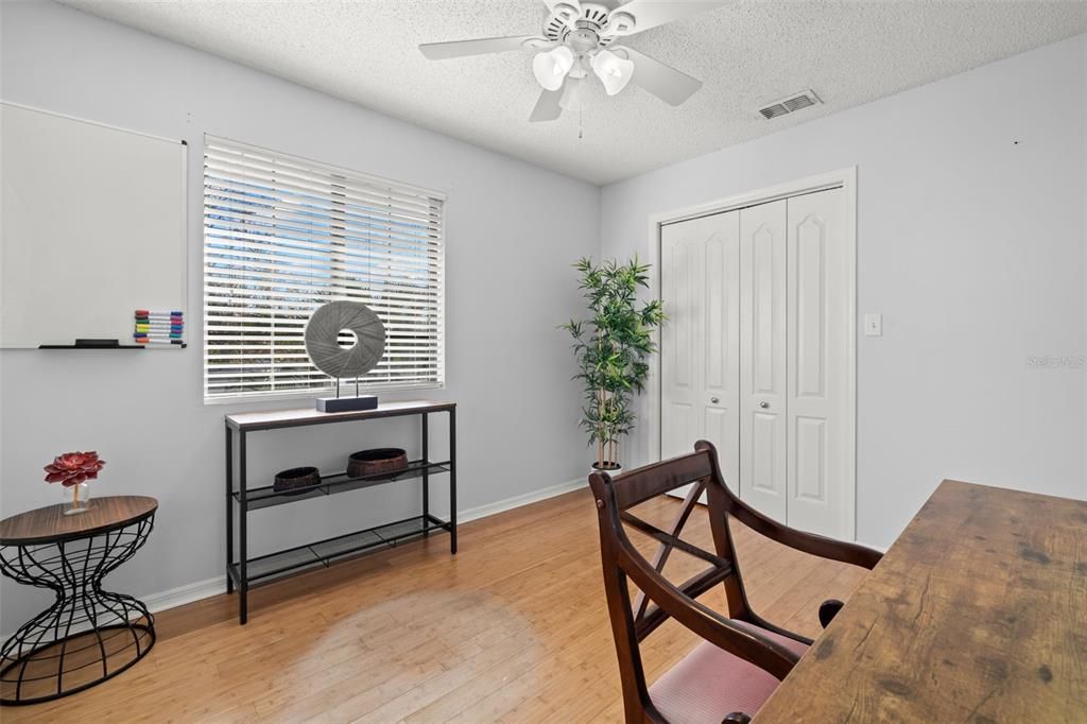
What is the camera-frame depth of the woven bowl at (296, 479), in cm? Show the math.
Opposite edges: (272, 484), (320, 475)
Real size across the line of sight: about 23.5 cm
Size in the image = sqrt((320 - 272)^2 + (484 - 475)^2) = 49 px
Focal length: about 500 px
Distance from the camera = focal length * real size / size in the image = 500 * 23.5 / 49 = 239.8 cm
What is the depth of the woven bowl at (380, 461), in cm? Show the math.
Opposite edges: (347, 466), (407, 459)
Real size across the line of sight: about 32.8 cm
Size in the image = sqrt((407 - 347)^2 + (466 - 459)^2) = 60 px
Distance from the camera = focal length * real size / size in the image = 500 * 32.8 / 60 = 273.3 cm
